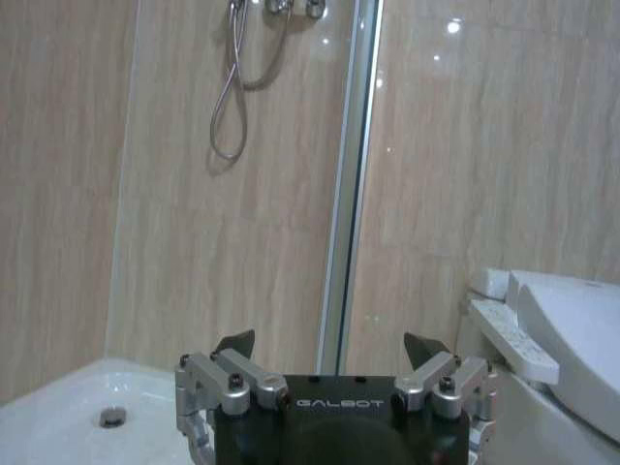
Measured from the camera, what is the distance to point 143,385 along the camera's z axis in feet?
3.460

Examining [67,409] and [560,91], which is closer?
[67,409]

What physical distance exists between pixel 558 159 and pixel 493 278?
17.28 inches

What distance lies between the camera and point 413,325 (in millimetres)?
1054

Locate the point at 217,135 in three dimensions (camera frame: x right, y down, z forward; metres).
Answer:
(-0.342, -0.257, 1.114)

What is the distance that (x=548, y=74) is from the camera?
1048mm

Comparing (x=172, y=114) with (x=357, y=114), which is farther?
(x=172, y=114)

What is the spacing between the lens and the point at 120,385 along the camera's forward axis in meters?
1.037

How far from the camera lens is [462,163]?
1059 millimetres

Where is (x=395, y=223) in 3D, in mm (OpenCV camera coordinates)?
(271, -24, 1068)

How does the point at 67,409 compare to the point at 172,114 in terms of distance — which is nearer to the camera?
the point at 67,409

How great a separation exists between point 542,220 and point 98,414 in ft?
4.773

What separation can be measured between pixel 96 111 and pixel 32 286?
0.432m

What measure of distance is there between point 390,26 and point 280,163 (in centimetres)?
51.5

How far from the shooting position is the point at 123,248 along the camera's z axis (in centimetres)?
112.3

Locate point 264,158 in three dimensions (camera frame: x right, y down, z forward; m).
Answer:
(-0.173, -0.194, 1.102)

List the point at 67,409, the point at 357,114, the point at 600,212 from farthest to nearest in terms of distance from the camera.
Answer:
the point at 600,212, the point at 67,409, the point at 357,114

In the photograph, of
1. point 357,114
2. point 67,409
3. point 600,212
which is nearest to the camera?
point 357,114

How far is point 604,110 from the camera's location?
3.388 ft

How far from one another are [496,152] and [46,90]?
1.340 meters

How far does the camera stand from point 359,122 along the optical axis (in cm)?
68.9

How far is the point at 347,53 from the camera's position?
3.474 feet

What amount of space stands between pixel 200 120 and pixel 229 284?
1.457ft
